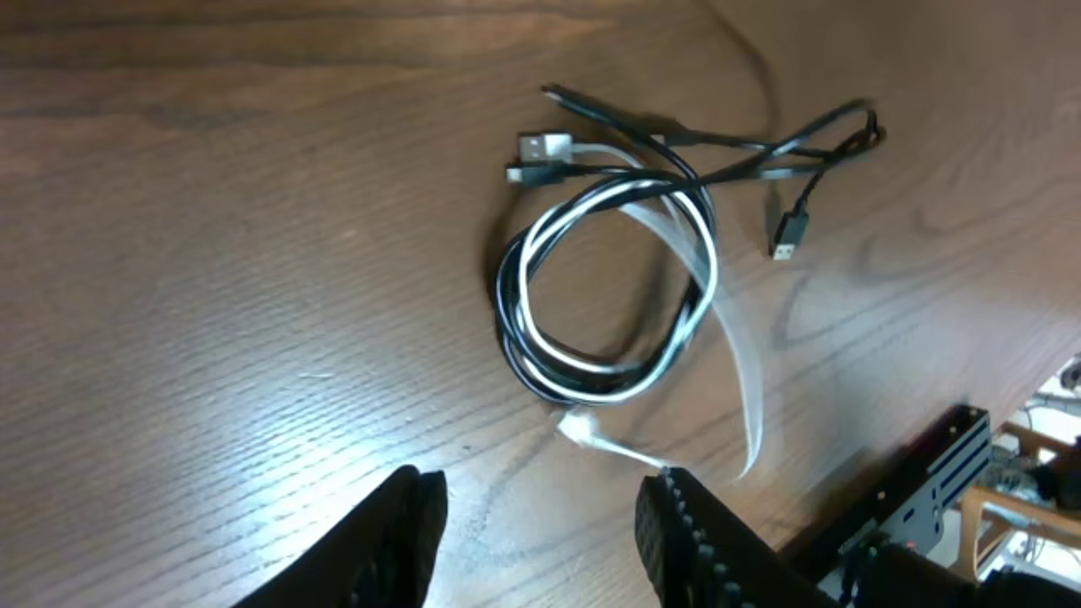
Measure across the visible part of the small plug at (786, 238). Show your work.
Real size ≈ 3.1 cm
Endpoints: (779, 259), (797, 213)
Apparent size = √((797 - 779)² + (259 - 213)²) = 49 px
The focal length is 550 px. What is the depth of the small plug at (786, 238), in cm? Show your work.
Distance = focal length · real size / apparent size = 550 · 3.1 / 49 = 34.8 cm
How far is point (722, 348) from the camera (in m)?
0.34
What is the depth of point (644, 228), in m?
0.30
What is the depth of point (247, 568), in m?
0.23
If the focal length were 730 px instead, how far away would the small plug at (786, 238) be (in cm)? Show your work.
Distance = focal length · real size / apparent size = 730 · 3.1 / 49 = 46.2 cm
